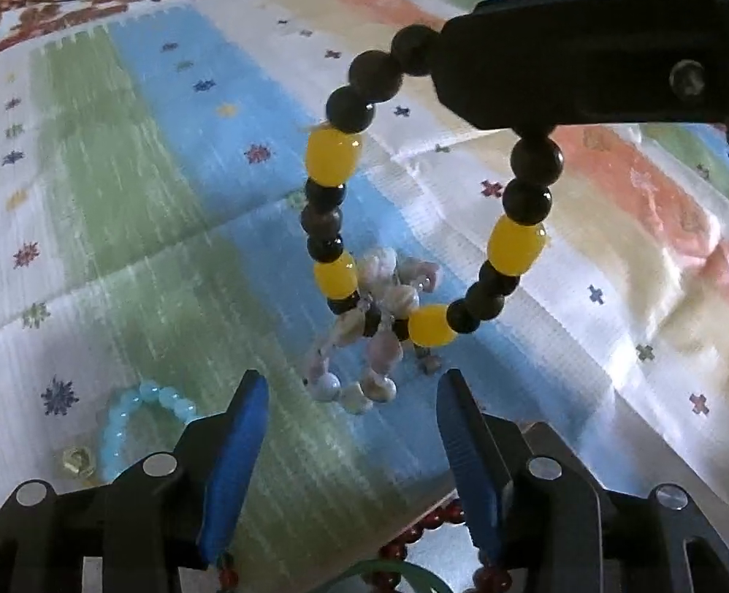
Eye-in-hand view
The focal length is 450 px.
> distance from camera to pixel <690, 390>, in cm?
That's 25.7 centimetres.
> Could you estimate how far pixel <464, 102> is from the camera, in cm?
Pixel <464, 102> sits about 6.4 centimetres away.
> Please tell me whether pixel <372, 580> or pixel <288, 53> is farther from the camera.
Pixel <288, 53> is farther.
